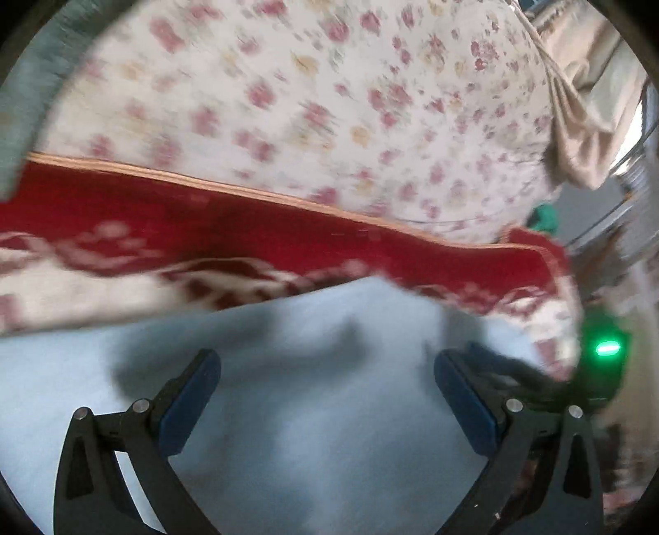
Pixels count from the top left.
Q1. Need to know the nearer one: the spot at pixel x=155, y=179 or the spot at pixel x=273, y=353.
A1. the spot at pixel x=273, y=353

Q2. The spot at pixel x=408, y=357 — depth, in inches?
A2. ~7.6 inches

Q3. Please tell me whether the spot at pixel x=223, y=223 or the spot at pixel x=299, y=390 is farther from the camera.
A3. the spot at pixel x=223, y=223

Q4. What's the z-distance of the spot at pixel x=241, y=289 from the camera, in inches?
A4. ~8.1 inches

